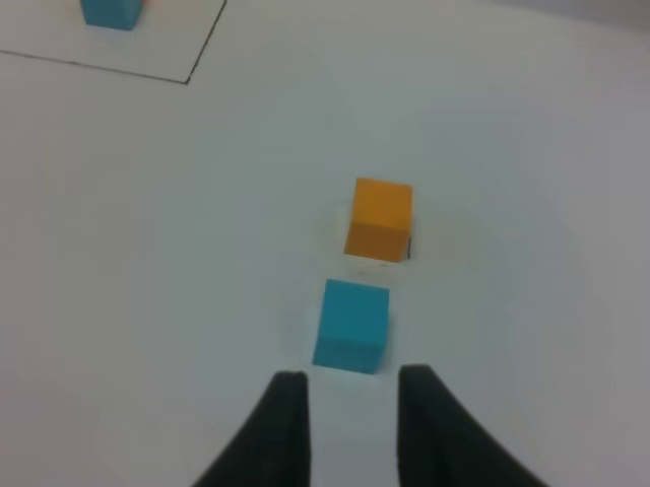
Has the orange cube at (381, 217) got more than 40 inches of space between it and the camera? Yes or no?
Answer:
No
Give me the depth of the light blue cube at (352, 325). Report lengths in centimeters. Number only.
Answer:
36
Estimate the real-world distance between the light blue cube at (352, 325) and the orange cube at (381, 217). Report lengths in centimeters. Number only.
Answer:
8
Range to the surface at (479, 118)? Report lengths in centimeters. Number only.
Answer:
54
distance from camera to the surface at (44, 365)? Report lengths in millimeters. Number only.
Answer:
359
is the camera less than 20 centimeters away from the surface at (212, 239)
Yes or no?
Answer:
No
